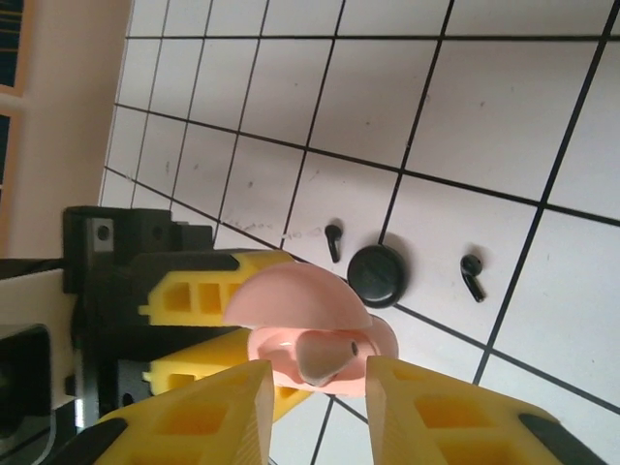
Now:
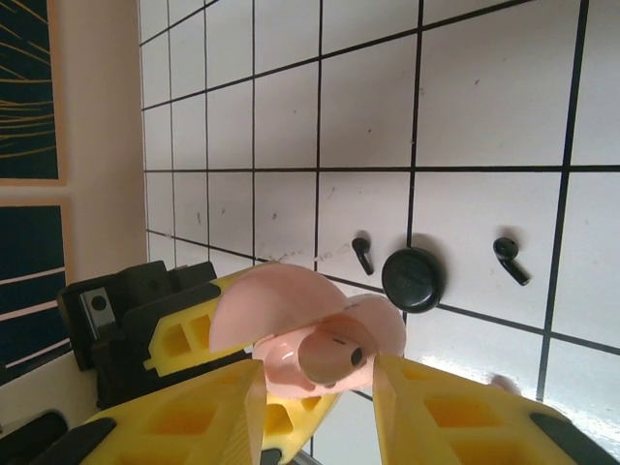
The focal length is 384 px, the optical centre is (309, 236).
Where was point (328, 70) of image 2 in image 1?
[340, 52]
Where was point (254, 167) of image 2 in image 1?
[239, 129]
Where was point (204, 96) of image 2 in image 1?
[201, 42]
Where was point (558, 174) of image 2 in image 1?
[534, 209]
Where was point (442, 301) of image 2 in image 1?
[400, 302]
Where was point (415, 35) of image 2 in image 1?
[434, 42]
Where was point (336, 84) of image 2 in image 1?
[345, 69]
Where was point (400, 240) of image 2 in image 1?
[373, 236]
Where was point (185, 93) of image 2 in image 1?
[180, 33]
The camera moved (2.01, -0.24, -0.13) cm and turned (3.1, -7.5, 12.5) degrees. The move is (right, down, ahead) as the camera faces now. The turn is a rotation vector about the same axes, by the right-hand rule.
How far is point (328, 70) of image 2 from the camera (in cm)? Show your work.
In image 1: (340, 52)
Lens distortion: small
Corrected for the turn = (340, 52) rotated by (-3.1, 7.5, -12.5) degrees = (351, 67)
Disparity in x = 351 − 328 = 23 px
Pixels from centre = 351 − 309 = 42 px
Depth = (focal length × move right − pixels from centre × move ahead) ÷ disparity = (384 × 2.01 − 42 × (-0.13)) ÷ 23 = (771.84 − (-5.46)) ÷ 23 = 777.3 ÷ 23 = 33.8 cm
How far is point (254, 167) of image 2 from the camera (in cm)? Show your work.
In image 1: (239, 129)
Lens distortion: small
Corrected for the turn = (239, 129) rotated by (-3.1, 7.5, -12.5) degrees = (272, 164)
Disparity in x = 272 − 254 = 18 px
Pixels from centre = 272 − 309 = -37 px
Depth = (focal length × move right − pixels from centre × move ahead) ÷ disparity = (384 × 2.01 − (-37) × (-0.13)) ÷ 18 = (771.84 − 4.81) ÷ 18 = 767.03 ÷ 18 = 42.6 cm
